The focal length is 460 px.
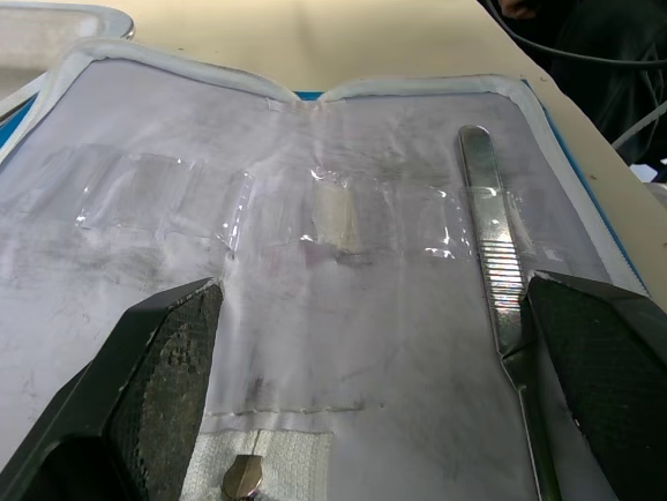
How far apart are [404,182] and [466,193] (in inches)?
0.70

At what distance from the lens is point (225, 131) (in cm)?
15.1

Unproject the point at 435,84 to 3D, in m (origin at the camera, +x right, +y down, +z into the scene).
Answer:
(0.040, -0.064, 0.174)

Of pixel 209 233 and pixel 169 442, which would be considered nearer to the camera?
pixel 169 442

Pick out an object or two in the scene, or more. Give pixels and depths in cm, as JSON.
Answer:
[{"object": "straight tweezers", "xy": [500, 279], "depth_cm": 10.5}]

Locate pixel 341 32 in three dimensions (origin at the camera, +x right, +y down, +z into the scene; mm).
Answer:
(4, -120, 248)

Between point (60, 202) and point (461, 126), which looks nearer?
point (60, 202)

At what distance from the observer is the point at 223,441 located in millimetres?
81

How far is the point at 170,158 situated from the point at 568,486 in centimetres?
12.9

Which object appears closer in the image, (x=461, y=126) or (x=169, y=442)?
(x=169, y=442)

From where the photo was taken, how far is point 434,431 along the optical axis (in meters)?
0.081

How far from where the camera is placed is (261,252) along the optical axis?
112 millimetres

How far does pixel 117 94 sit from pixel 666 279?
18.0 centimetres

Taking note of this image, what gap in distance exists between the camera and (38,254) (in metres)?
0.110

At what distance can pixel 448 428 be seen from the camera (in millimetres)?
81

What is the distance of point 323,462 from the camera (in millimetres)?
77

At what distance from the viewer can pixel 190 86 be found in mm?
169

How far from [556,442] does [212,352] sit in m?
0.067
